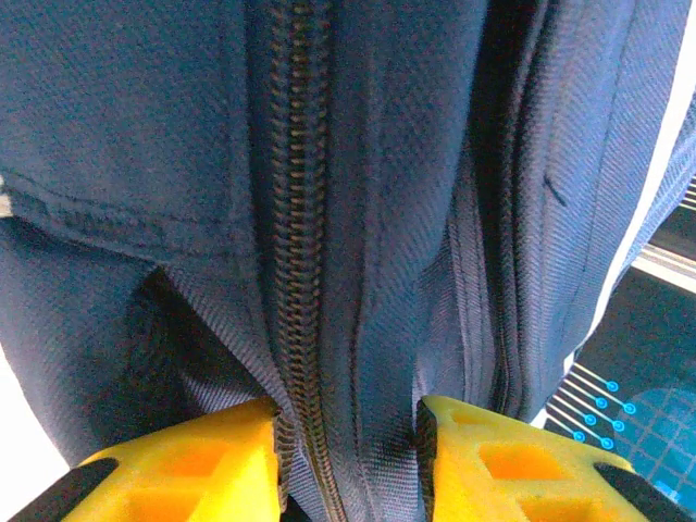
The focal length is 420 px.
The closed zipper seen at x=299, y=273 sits 68 millimeters from the camera.
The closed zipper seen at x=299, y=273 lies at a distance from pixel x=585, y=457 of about 52 millimeters.
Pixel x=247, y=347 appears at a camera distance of 75 millimeters.
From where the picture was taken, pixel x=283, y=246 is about 67 millimeters away.
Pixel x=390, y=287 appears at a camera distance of 71 millimeters.
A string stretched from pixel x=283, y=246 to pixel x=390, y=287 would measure 19 millimeters.
